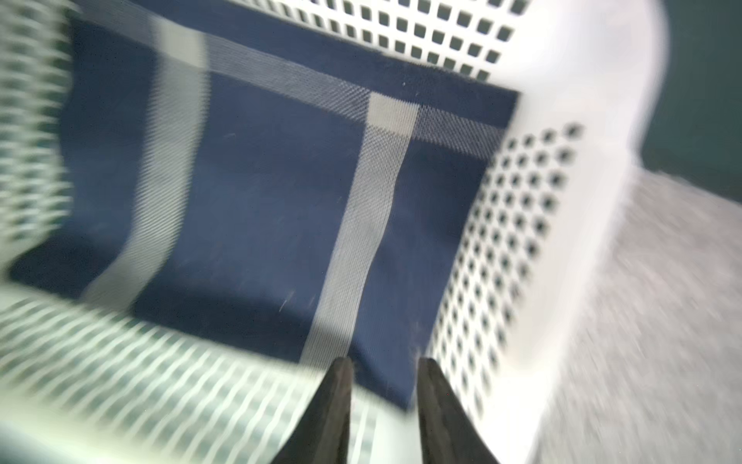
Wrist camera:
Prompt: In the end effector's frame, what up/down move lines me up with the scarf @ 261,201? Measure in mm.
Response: 21 millimetres up.

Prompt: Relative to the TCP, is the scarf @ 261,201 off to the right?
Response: No.

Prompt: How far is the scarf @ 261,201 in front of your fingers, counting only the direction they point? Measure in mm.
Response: 115 millimetres.

